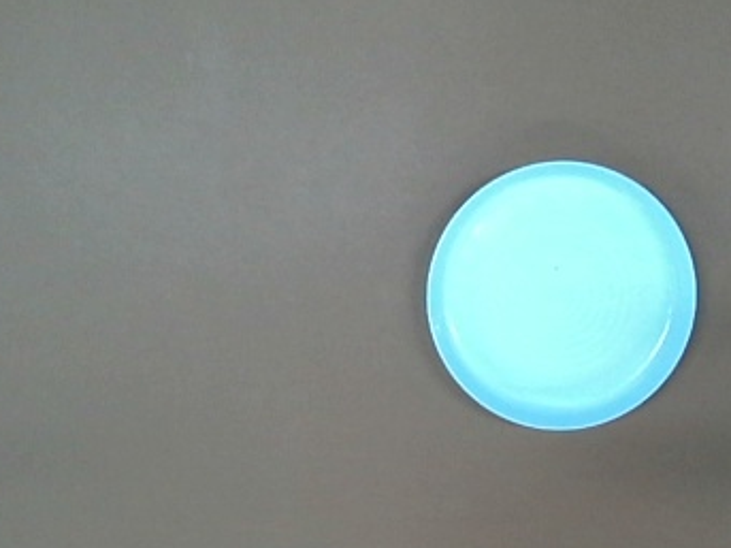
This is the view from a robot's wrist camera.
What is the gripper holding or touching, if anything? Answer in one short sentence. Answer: No gripper is visible, and nothing is seen being held or touched.
Less than 1.5 m between the lens and pixel <327, 274>? True or false? Answer: true
Determine the distance from pixel <386, 446> to the light blue plate at <563, 297>. Answer: 0.171 m
What is the direct line distance between pixel <412, 197> and pixel <401, 84>? Answer: 0.077 m
Is the light blue plate at <563, 297> less than 0.2 m out from the lens? True or false? Answer: false
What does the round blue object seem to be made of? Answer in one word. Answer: Plastic
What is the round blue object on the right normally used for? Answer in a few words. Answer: Serving or holding food
